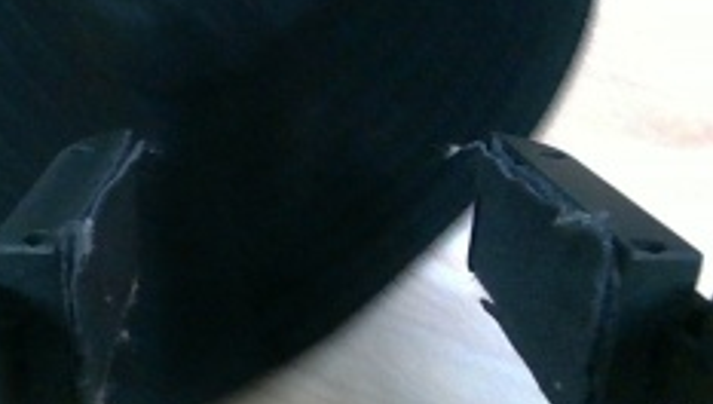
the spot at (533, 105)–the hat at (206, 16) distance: 9.6cm
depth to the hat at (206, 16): 17.9cm
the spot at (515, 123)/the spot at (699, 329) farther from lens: the spot at (515, 123)
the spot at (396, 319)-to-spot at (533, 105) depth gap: 2.7cm
